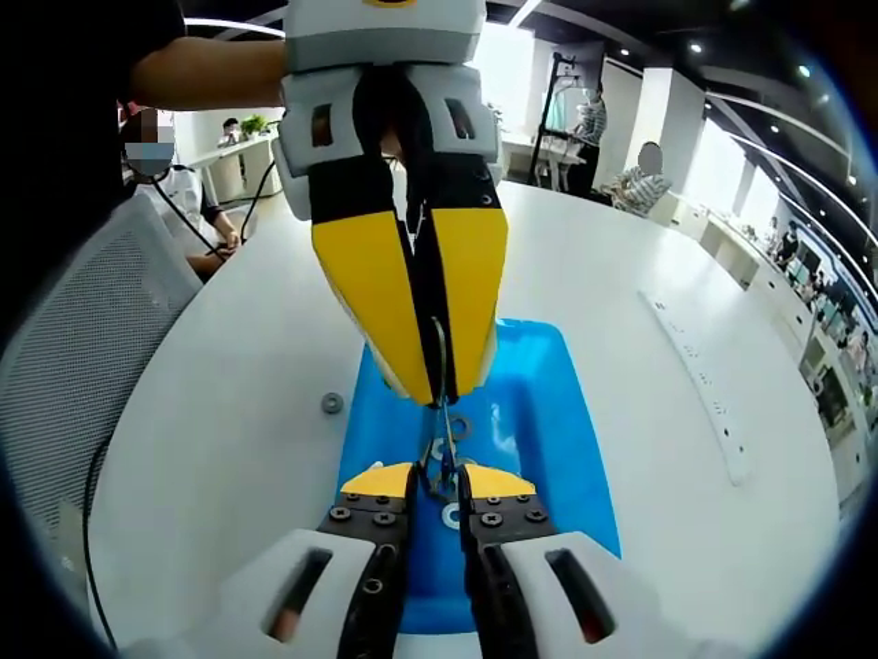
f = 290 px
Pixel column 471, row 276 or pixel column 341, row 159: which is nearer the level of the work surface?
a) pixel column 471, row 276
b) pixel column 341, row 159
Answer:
a
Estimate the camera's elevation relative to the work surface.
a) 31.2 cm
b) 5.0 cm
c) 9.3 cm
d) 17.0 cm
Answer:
d
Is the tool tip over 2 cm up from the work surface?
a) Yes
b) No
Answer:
a
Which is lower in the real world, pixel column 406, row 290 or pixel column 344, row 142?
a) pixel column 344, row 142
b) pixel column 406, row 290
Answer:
b
